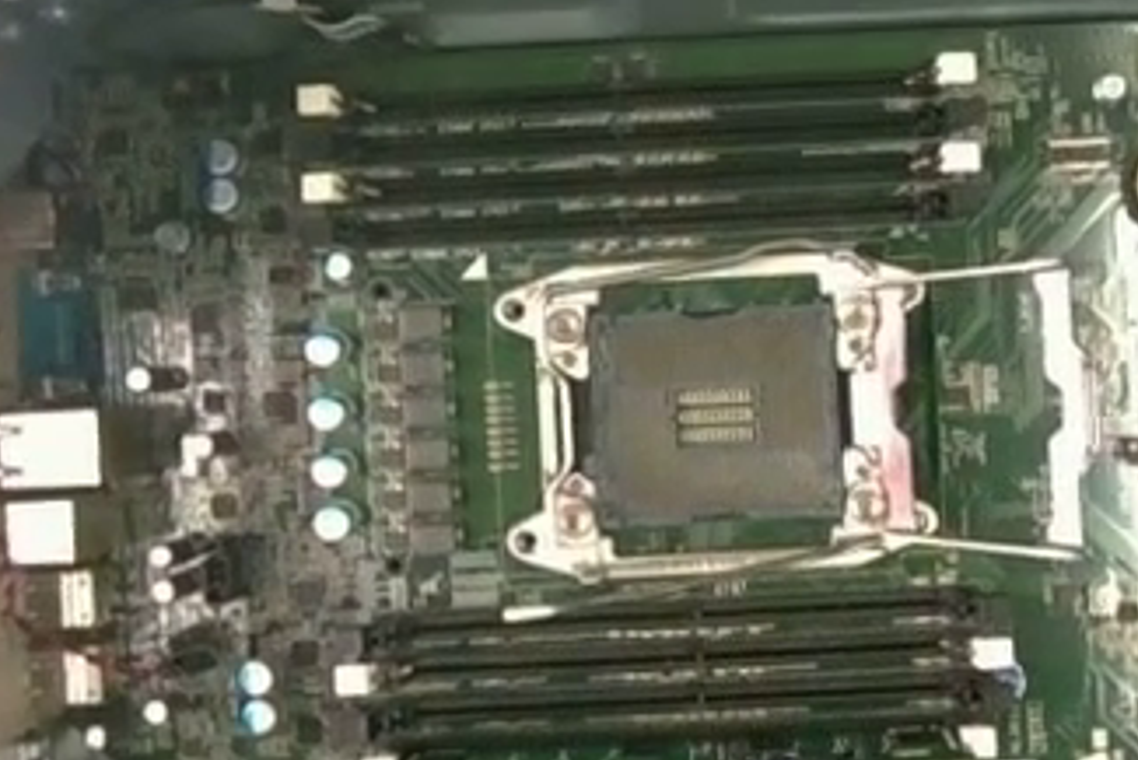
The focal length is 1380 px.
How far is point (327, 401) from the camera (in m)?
0.330
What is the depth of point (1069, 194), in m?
0.333
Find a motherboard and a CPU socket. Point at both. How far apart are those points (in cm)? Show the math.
Motherboard: pixel (618, 422), depth ≈ 33.1 cm
CPU socket: pixel (719, 429), depth ≈ 33.1 cm
Difference in the image plane ≈ 2.4 cm
Depth difference = 33.1 − 33.1 = 0.0 cm
Distance = √(difference in the image plane² + depth difference²) = √(2.4² + 0.0²) = 2.4 cm
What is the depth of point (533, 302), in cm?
33.1
